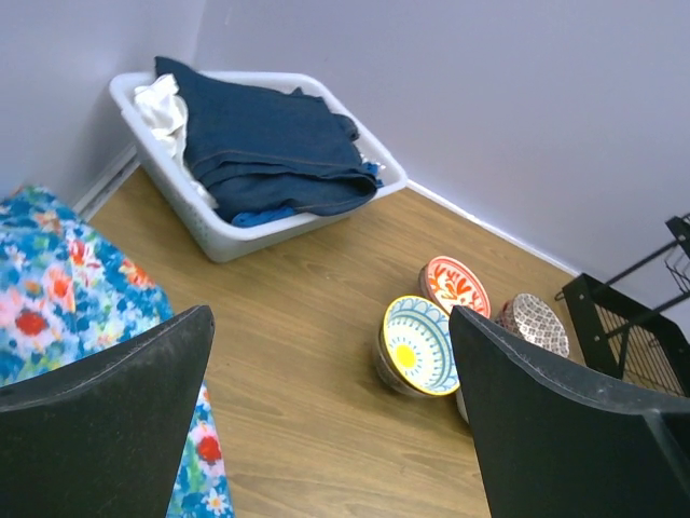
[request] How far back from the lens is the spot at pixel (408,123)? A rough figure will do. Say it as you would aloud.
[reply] Seven hundred seventy-five millimetres.
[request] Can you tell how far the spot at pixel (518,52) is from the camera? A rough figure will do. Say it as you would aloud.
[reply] Six hundred seventy millimetres.
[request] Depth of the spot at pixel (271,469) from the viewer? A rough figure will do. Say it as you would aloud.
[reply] Four hundred one millimetres.
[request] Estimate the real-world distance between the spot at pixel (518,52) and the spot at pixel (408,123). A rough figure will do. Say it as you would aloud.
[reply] Two hundred nine millimetres.
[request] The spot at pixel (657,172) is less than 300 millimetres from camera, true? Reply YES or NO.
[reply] NO.
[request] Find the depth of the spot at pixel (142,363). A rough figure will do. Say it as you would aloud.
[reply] One hundred millimetres.
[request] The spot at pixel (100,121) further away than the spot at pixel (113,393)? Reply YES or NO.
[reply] YES.
